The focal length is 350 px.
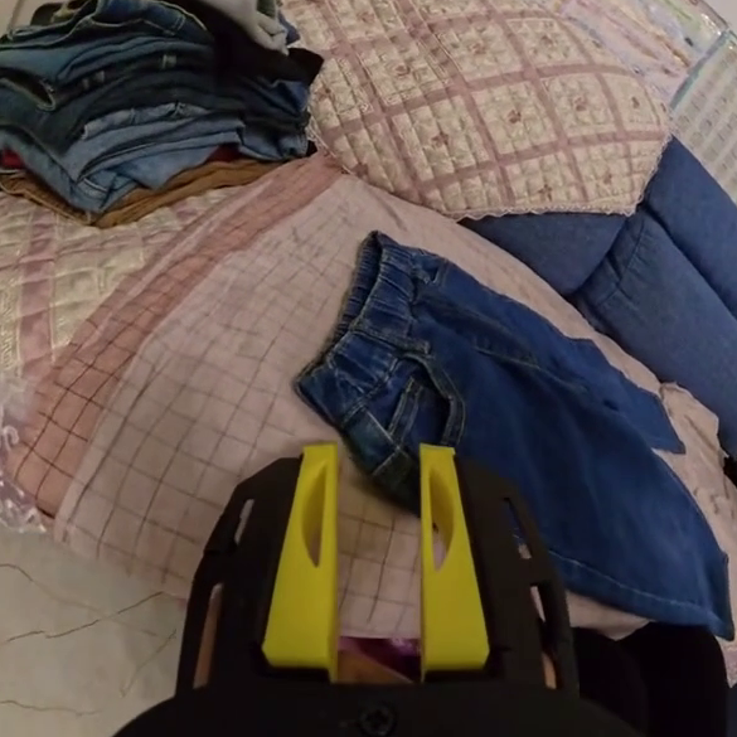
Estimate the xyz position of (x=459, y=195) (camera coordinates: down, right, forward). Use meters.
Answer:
(-0.507, 0.251, 0.959)

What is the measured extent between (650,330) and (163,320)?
1.427 metres

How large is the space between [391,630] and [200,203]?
69.2cm

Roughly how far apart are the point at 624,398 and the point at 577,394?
1.292 ft

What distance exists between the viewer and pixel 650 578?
1.098 feet

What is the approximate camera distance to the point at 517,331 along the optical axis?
24.61 inches

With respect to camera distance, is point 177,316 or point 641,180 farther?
point 641,180

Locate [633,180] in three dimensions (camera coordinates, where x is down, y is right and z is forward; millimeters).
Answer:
(-671, 840, 899)

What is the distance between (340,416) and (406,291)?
0.873ft

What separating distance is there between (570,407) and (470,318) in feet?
0.642

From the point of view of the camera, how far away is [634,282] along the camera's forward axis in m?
1.022

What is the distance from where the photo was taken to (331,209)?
0.725m

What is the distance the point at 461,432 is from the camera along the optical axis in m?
0.329

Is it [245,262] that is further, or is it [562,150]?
[562,150]

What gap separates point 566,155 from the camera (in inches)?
34.09

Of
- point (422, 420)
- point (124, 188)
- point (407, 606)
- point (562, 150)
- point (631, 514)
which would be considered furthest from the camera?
point (562, 150)

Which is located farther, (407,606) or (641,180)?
(641,180)

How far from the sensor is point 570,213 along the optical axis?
3.099 feet

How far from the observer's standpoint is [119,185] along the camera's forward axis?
0.455m

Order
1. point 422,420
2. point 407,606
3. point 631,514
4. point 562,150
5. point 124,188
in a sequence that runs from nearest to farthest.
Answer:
point 407,606, point 422,420, point 631,514, point 124,188, point 562,150

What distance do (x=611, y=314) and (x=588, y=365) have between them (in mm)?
535

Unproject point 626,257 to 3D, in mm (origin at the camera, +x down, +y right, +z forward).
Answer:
(-432, 878, 1021)

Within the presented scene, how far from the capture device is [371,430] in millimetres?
295
